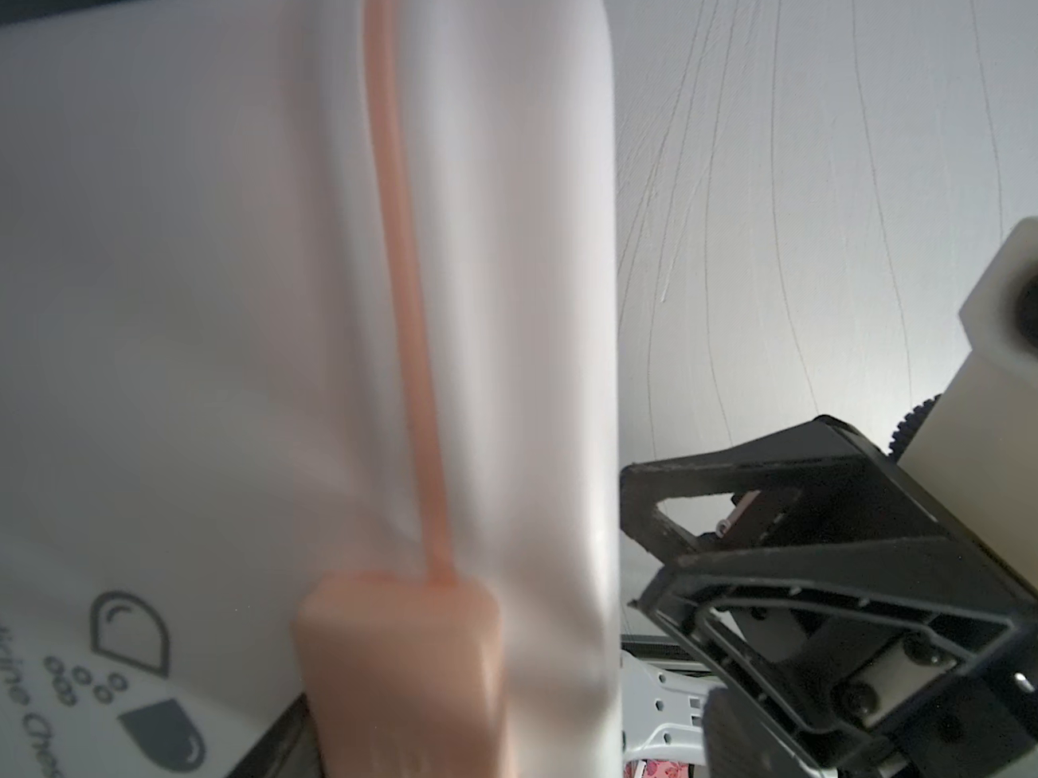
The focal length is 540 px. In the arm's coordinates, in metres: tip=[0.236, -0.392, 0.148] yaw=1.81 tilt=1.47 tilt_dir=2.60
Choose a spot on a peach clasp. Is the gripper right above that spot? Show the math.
Peach clasp: pixel (413, 703)
Where the gripper would land: (75, 713)
Gap right in the image ≈ -0.021 m, after correcting for the viewing angle (in raw pixels, the point is right of the landing spot)
Gap up in the image ≈ 0.006 m
Image right, in the arm's axes = (cos(yaw), sin(yaw)) = (cos(1.81), sin(1.81)) = (-0.237, 0.972)
Image up, in the arm's axes = (-sin(yaw), cos(yaw)) = (-0.972, -0.237)
Move = gap right * image right + gap up * image up = -0.021 * (-0.237, 0.972) + 0.006 * (-0.972, -0.237) = (-0.001, -0.022) m
New position = tip + move = (0.236, -0.392) + (-0.001, -0.022) = (0.235, -0.414) m
Distance to move = sqrt((-0.001)^2 + (-0.022)^2) = 0.022 m
Lined up (within 0.02 m)? 0.022 >= 0.02, so no
